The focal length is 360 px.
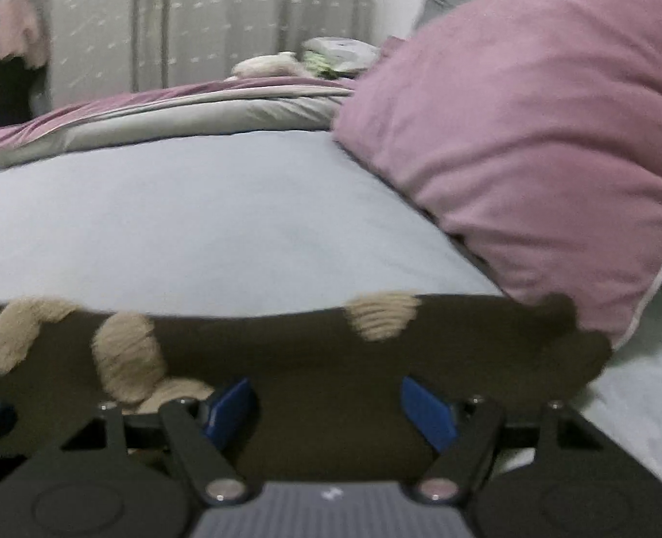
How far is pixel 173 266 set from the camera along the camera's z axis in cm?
23.6

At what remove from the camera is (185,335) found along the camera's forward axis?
148mm

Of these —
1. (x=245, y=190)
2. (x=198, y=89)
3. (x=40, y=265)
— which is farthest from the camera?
(x=198, y=89)

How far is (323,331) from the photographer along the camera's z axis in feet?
0.51

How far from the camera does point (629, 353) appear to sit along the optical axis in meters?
0.17

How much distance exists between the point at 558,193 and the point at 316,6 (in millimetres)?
2279

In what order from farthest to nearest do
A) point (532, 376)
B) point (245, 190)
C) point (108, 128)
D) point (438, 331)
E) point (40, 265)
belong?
point (108, 128) → point (245, 190) → point (40, 265) → point (438, 331) → point (532, 376)

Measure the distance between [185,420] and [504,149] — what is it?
9.14 inches

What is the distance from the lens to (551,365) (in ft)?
0.42

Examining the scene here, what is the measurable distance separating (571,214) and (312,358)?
16.1 centimetres

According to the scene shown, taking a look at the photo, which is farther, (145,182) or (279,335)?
(145,182)

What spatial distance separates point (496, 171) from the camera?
217 millimetres

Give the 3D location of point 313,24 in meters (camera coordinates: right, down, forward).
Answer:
(-0.109, -1.520, 1.858)

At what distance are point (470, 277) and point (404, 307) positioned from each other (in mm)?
96

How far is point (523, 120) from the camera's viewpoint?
19.6 centimetres

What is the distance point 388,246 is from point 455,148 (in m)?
0.10

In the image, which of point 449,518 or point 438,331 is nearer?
point 449,518

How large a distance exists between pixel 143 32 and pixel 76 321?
7.525 feet

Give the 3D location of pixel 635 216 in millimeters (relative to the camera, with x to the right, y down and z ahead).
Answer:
(165, -33, 142)

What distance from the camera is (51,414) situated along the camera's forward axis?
116 mm

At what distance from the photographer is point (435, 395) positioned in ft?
0.34

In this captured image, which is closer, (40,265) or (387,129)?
(40,265)

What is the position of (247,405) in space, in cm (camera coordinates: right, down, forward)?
(-3.0, 4.9, 12.1)
